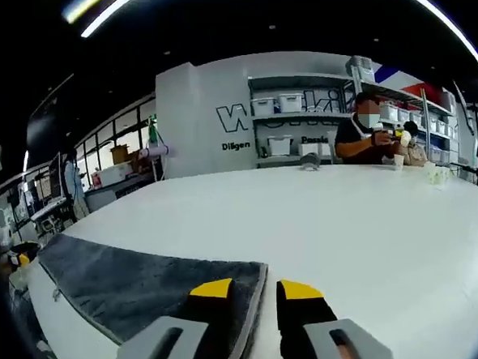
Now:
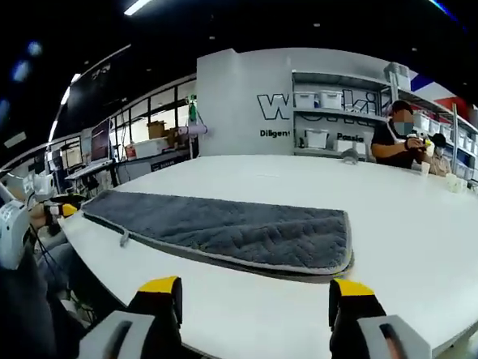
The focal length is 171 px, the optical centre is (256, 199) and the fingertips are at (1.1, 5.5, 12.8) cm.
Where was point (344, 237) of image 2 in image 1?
[248, 305]
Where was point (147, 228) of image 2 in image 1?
[67, 285]
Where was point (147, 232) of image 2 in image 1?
[68, 289]
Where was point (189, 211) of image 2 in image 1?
[101, 264]
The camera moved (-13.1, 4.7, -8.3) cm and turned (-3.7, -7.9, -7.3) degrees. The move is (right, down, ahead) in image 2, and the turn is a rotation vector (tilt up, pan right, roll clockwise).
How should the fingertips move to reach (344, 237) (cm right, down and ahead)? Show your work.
Match in image 1: (248, 305)
Lens distortion: too large to triangulate
Estimated depth ~ 21.7 cm
Right of the camera ~ 12.5 cm
Down from the camera ~ 5.4 cm
Offset = (right, down, depth) - fingertips = (12.5, 5.4, 21.7) - (1.1, 5.5, 12.8) = (11.4, -0.1, 8.9) cm
Between the fingers? no
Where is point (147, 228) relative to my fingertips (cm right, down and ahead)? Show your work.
Match in image 1: (67, 285)
Lens distortion: too large to triangulate
Estimated depth ~ 26.7 cm
Right of the camera ~ -20.3 cm
Down from the camera ~ 5.5 cm
Offset = (right, down, depth) - fingertips = (-20.3, 5.5, 26.7) - (1.1, 5.5, 12.8) = (-21.4, 0.0, 13.9) cm
Between the fingers? no
